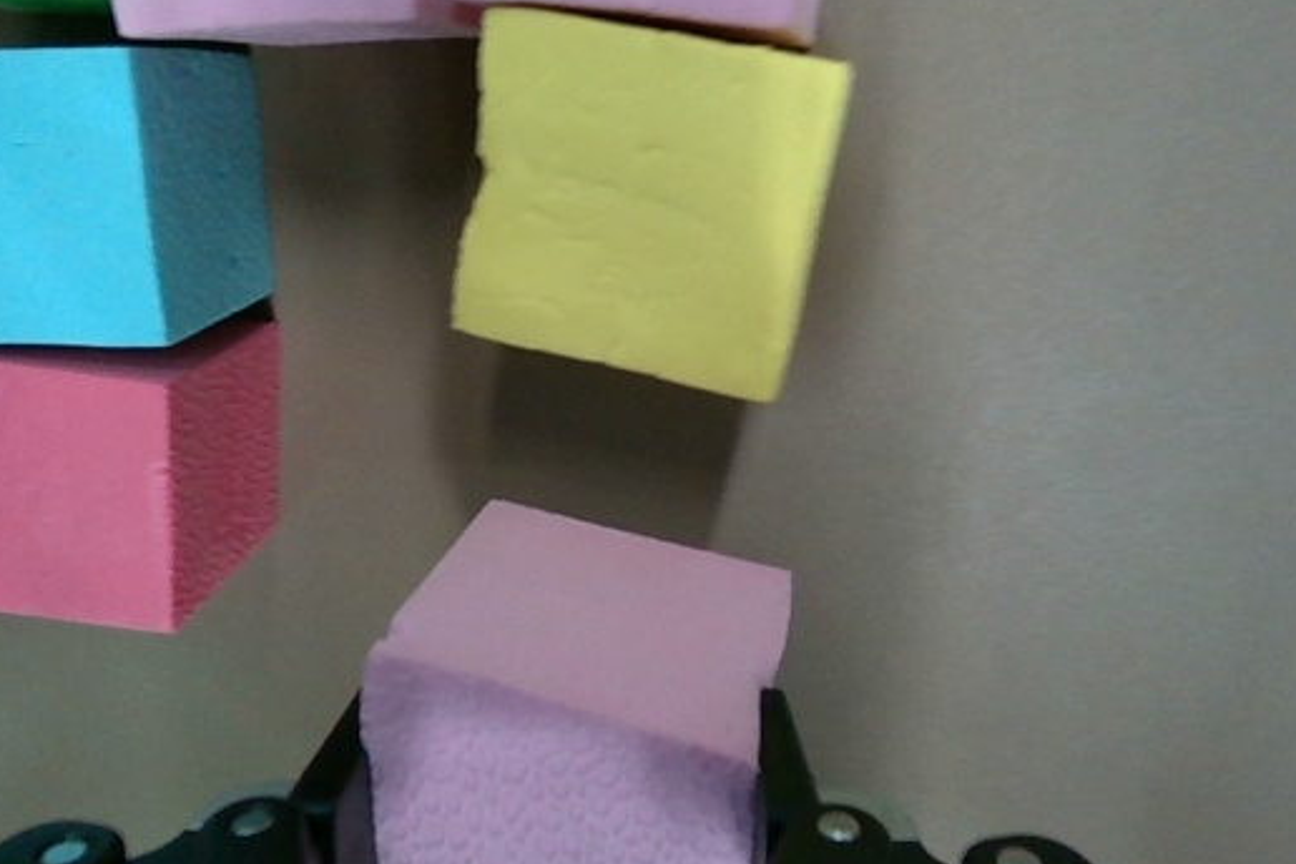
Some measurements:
Query: Suppose the yellow block near (639,237) gets towed away from the light blue block near (48,194). Which side of the yellow block near (639,237) is at the front, right or left?
Result: right
Query: In the image, which direction should the light blue block near (48,194) be nudged to increase its distance from the yellow block near (639,237), left or right?
Result: left
Query: If the gripper ignored the item closer to the image's bottom edge, which of the light blue block near (48,194) or the pink block near (91,488) would it pick?
Result: the light blue block
